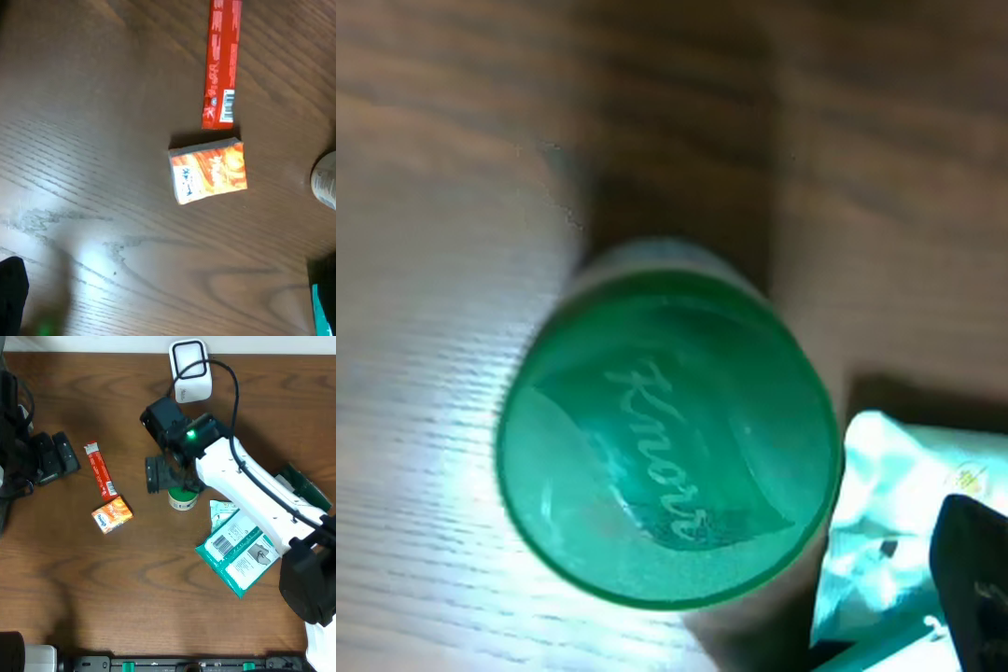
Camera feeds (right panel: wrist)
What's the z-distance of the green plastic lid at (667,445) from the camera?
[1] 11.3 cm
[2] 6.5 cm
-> 1
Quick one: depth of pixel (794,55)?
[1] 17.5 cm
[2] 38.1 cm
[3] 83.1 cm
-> 1
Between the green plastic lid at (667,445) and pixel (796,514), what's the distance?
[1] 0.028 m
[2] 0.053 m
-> 1
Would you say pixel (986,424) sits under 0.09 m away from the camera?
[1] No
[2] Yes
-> 1
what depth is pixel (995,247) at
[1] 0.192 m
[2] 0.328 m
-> 1
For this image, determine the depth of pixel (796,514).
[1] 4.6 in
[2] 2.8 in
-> 1
